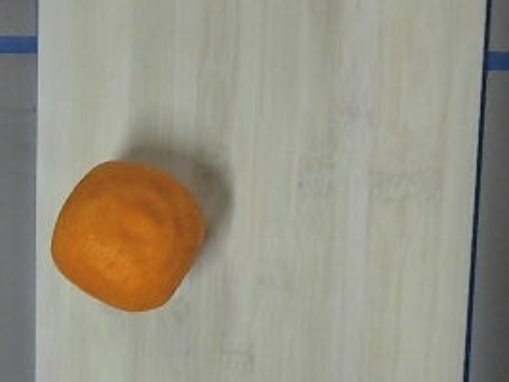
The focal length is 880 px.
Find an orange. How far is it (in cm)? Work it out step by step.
Position in the image: (128, 225)
Edges: (89, 294), (166, 174)
Size in pixels = √((166 − 89)² + (294 − 174)²) = 143 px
Actual size ≈ 7.0 cm
Depth = focal length × actual size ÷ size in pixels = 880 × 7.0 ÷ 143 = 43.1 cm
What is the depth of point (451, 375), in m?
0.48
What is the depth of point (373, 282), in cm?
47.9
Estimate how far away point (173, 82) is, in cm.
48.2
